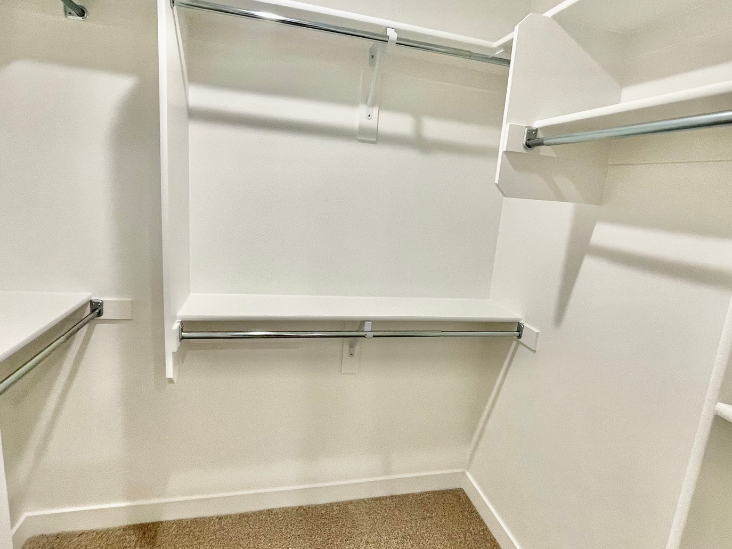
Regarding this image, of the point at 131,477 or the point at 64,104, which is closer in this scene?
the point at 64,104

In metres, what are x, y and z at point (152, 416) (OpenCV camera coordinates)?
(-0.83, 0.57, 1.74)

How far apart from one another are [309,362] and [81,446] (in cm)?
91

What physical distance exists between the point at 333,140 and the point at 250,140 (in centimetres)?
30

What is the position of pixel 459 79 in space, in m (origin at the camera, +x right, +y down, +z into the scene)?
(0.37, -0.76, 1.69)

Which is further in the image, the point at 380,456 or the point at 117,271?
the point at 380,456

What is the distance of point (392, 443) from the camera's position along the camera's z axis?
197 centimetres

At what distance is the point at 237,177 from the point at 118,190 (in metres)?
0.40

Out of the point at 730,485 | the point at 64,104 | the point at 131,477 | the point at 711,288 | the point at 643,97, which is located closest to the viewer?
the point at 730,485

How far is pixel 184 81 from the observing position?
1.46 m

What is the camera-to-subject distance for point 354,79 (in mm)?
1620

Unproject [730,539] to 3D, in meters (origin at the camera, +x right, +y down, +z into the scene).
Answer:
(0.60, 0.44, 0.64)

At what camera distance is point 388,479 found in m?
1.99

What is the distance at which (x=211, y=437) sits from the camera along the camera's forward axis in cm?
181

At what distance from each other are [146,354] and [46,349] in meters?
0.38

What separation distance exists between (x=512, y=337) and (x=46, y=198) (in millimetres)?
1747

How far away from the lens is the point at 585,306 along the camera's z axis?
1353mm

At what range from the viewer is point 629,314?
1.18 m

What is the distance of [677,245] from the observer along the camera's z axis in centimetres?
105

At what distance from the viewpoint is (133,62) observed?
1.49 meters

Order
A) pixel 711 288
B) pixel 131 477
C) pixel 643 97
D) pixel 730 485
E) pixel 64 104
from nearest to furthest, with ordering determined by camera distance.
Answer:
pixel 730 485
pixel 711 288
pixel 643 97
pixel 64 104
pixel 131 477

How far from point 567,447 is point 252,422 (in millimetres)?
1242

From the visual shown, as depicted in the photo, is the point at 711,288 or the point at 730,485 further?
the point at 711,288
